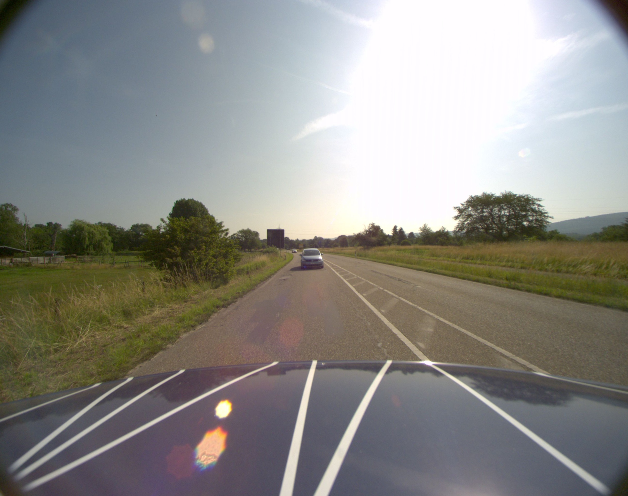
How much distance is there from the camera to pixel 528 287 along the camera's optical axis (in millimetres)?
8565

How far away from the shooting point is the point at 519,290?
23.7ft

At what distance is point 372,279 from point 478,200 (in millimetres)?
64316

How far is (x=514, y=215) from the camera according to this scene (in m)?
52.4

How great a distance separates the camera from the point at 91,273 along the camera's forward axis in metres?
29.8

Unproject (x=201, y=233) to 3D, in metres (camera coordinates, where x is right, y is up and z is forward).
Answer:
(-6.04, 0.89, 11.71)

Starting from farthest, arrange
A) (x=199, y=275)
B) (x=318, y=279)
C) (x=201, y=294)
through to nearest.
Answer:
(x=318, y=279) → (x=199, y=275) → (x=201, y=294)

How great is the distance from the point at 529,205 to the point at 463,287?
67.6 m

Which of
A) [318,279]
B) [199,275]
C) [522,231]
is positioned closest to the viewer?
[199,275]

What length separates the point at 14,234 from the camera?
52.6 metres

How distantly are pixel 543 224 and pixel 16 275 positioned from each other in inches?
3939

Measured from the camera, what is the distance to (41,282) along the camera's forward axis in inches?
900

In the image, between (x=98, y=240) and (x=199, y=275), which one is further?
(x=98, y=240)

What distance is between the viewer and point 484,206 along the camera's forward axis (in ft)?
184

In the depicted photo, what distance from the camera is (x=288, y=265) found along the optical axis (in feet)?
72.9

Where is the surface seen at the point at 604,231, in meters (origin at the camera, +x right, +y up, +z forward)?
(38.06, 2.46, 29.00)

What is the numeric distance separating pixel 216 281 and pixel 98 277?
82.3 feet

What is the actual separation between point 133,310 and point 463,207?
76.3 m

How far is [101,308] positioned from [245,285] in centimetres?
509

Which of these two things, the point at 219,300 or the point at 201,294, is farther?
the point at 201,294

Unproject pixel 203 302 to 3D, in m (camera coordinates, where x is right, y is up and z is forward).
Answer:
(-3.96, -1.85, 7.79)

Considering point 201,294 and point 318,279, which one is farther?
point 318,279

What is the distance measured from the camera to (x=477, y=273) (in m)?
12.2
